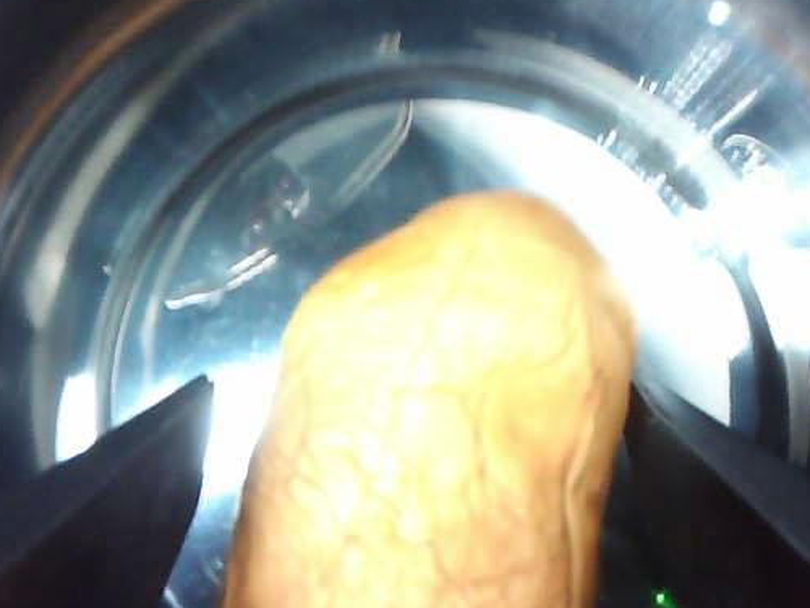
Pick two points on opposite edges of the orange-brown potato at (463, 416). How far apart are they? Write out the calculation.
Physical span ≈ 4.2 cm
Edge pixels: (277, 386), (616, 442)
Apparent span = √((616 − 277)² + (442 − 386)²) = 344 px
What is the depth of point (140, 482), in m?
0.10
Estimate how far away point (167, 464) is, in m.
0.10
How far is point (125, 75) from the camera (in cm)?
14.3
